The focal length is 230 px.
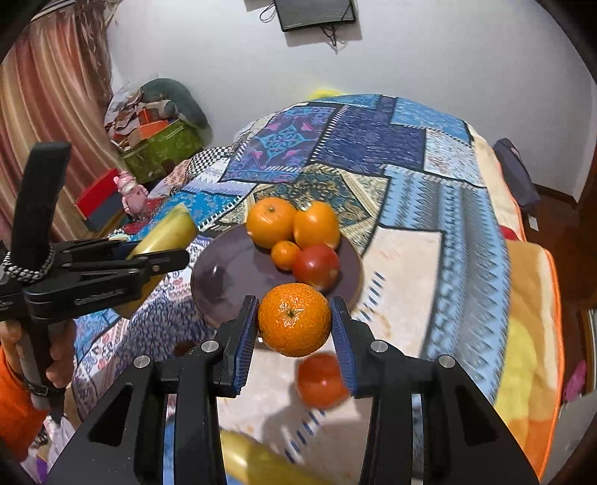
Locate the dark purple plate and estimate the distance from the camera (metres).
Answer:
(231,272), 0.275 metres

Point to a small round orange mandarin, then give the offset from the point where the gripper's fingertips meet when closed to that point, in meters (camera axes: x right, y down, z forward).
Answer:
[295,324], offset (0.001, -0.002, -0.029)

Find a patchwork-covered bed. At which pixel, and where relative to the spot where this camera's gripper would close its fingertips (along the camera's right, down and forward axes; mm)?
(440, 209), offset (217, -92, 154)

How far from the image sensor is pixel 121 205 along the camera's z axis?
85.9 cm

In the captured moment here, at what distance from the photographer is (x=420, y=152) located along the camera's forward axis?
0.36 m

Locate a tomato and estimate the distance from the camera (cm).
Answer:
(321, 381), 14.5 cm

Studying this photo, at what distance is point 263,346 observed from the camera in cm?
20.6

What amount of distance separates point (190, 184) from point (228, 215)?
0.715 ft

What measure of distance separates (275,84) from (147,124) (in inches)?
33.70

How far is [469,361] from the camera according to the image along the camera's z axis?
13.8 centimetres

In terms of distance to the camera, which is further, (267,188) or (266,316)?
(267,188)

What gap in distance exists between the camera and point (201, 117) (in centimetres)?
135.2

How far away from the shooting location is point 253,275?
0.27 m

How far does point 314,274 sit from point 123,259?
0.18m

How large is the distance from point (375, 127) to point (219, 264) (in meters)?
0.42

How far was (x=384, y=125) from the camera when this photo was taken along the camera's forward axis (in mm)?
427

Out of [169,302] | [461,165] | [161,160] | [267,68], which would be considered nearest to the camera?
[169,302]

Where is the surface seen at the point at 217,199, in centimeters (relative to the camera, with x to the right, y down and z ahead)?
(-14.5, -9.6, 43.4)

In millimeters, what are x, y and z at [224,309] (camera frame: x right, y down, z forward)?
(-69, 65, 228)

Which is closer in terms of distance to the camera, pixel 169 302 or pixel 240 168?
pixel 169 302

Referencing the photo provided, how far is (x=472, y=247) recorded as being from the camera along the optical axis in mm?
200
